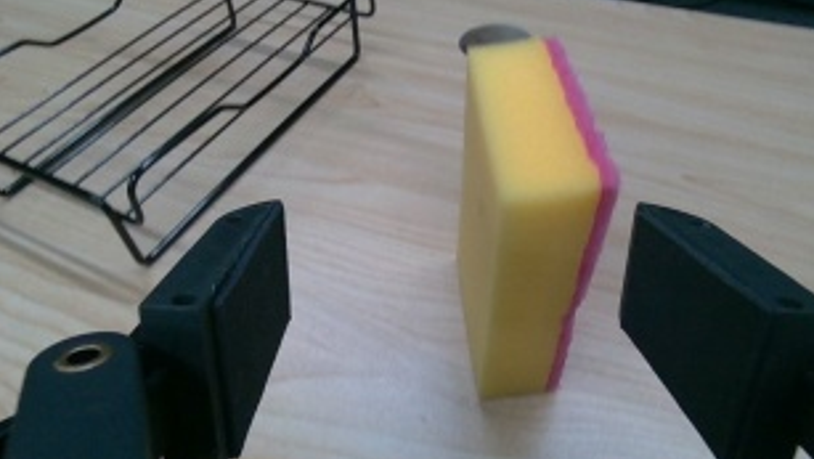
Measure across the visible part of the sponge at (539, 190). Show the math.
Physical span ≈ 12.2 cm
Endpoints: (529, 390), (547, 41)
Apparent span = √((547 - 529)² + (390 - 41)²) = 349 px
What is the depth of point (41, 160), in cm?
32.8
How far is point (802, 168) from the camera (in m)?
0.293
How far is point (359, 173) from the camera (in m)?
0.306
